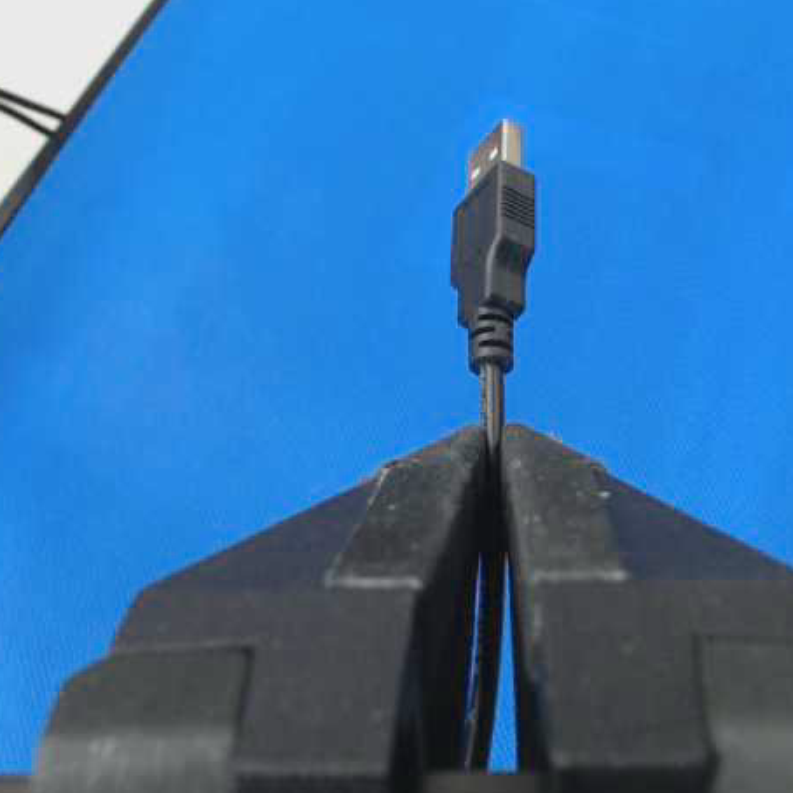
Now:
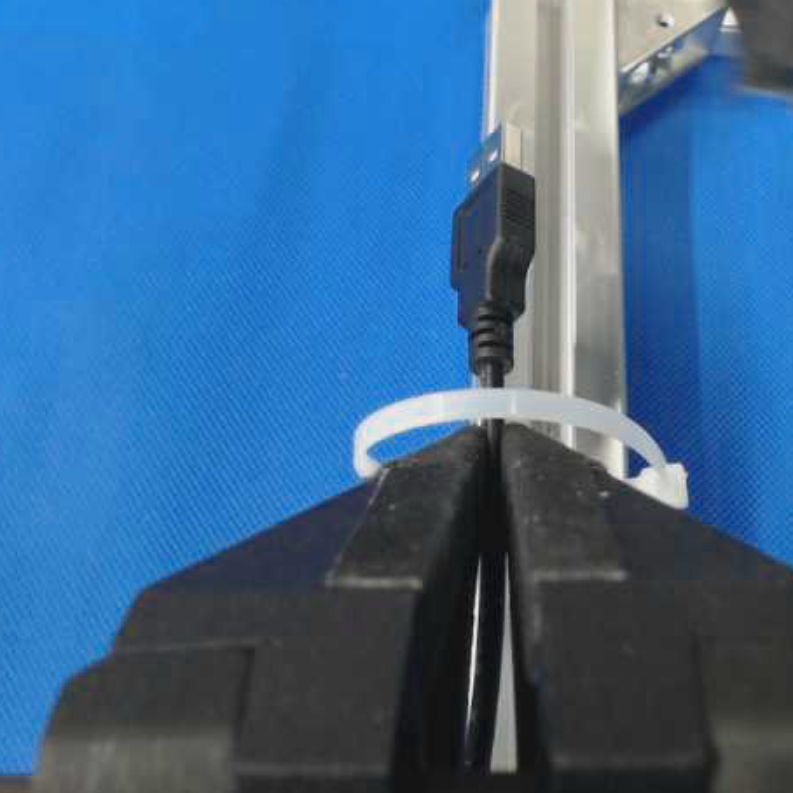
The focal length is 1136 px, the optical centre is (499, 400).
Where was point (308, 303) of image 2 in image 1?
[778, 451]
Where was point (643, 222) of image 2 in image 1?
out of view
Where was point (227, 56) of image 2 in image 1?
[715, 213]
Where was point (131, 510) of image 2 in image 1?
hidden
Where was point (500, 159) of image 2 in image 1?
moved
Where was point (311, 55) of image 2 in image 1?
[788, 224]
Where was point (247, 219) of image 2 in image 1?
[728, 364]
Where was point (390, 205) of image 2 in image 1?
out of view
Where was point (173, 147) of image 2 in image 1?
[667, 288]
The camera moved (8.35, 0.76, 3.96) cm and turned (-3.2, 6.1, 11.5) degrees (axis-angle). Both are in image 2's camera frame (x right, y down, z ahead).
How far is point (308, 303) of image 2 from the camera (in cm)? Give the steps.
Same point in image 1: (778, 451)
Lens distortion: small
With the camera's turn undone = (778, 451) rotated by (3.2, -6.1, -11.5) degrees = (652, 344)
Parallax in x = 652 - 308 = 344 px
Pixels from centre = 652 - 499 = 153 px
Depth = (focal length · move right - pixels from centre · move ahead) / parallax = (1136 · 8.35 - 153 · 3.96) / 344 = (9485.6 - 605.88) / 344 = 8879.72 / 344 = 25.8 cm
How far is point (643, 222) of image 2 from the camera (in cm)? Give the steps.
Same point in image 1: out of view, so can't triangulate
Depth ≈ 27.4 cm
